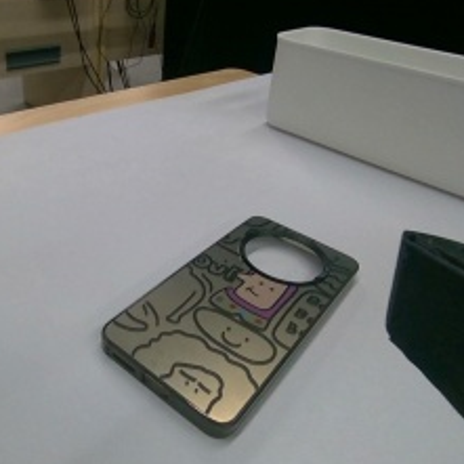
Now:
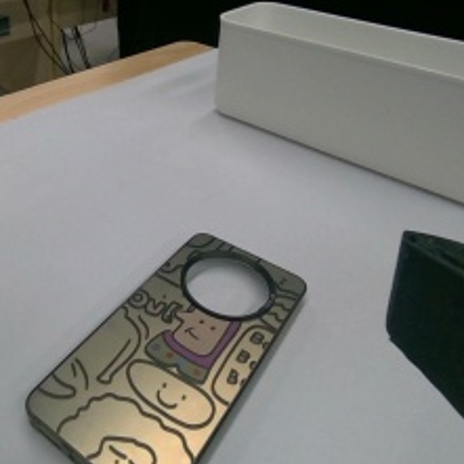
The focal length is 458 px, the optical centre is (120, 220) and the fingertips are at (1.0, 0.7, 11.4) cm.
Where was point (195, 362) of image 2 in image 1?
[256, 314]
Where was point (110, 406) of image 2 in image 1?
[179, 340]
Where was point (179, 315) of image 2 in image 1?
[240, 277]
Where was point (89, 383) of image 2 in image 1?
[159, 321]
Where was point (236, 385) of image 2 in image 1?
[295, 334]
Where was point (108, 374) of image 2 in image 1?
[176, 316]
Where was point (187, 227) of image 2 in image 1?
[242, 213]
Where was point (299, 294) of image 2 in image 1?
[351, 271]
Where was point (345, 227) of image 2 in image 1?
[395, 225]
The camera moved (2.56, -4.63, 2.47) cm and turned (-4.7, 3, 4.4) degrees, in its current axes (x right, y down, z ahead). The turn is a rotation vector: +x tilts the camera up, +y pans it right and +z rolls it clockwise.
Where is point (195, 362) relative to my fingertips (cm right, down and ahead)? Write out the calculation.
Match in image 1: (256, 314)
Lens distortion: small
Without the rotation = (256, 314) rotated by (4.7, -3, -4.4) degrees = (234, 265)
Disparity in y = 265 - 362 = -97 px
Pixels from centre = 265 - 220 = 45 px
Depth = (focal length * move down - pixels from centre * move ahead) / disparity = (458 * (-4.63) - 45 * 2.47) / (-97) = (-2120.54 - 111.15) / (-97) = -2231.69 / (-97) = 23.0 cm
Right of the camera = (x - centre x) * depth / focal length = (195 - 120) * 23.0 / 458 = 3.8 cm
Down from the camera = (y - centre y) * depth / focal length = (362 - 220) * 23.0 / 458 = 7.1 cm
Offset = (right, down, depth) - fingertips = (3.8, 7.1, 23.0) - (1.0, 0.7, 11.4) = (2.8, 6.4, 11.6) cm
Would closing now pinch that exact spot? no
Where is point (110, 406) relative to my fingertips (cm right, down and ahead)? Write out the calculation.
Match in image 1: (179, 340)
Lens distortion: small
Without the rotation = (179, 340) rotated by (4.7, -3, -4.4) degrees = (161, 296)
Disparity in y = 296 - 406 = -110 px
Pixels from centre = 296 - 220 = 76 px
Depth = (focal length * move down - pixels from centre * move ahead) / disparity = (458 * (-4.63) - 76 * 2.47) / (-110) = (-2120.54 - 187.72) / (-110) = -2308.26 / (-110) = 21.0 cm
Right of the camera = (x - centre x) * depth / focal length = (110 - 120) * 21.0 / 458 = -0.5 cm
Down from the camera = (y - centre y) * depth / focal length = (406 - 220) * 21.0 / 458 = 8.5 cm
Offset = (right, down, depth) - fingertips = (-0.5, 8.5, 21.0) - (1.0, 0.7, 11.4) = (-1.5, 7.8, 9.6) cm
Would closing now pinch that exact spot? no
